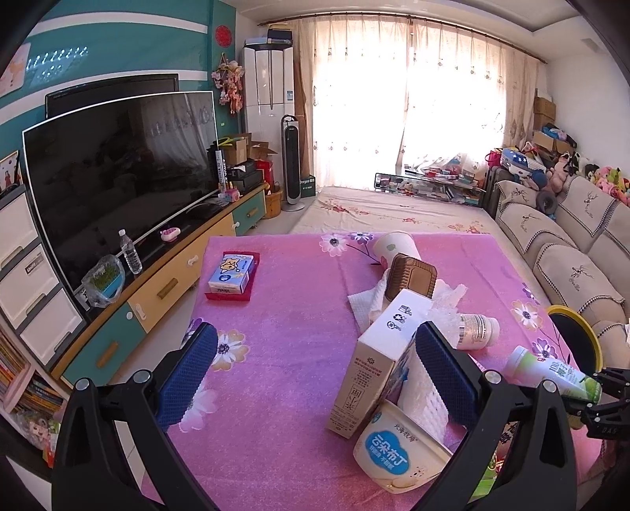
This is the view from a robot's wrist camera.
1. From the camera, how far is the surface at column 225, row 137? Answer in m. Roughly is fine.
1.87 m.
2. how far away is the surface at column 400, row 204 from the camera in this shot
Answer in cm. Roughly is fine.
209 cm.
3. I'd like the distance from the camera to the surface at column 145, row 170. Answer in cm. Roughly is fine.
114 cm.
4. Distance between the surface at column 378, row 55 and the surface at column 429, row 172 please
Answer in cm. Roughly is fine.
147 cm.
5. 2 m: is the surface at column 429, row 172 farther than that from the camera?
Yes.
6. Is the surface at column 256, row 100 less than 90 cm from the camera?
No.
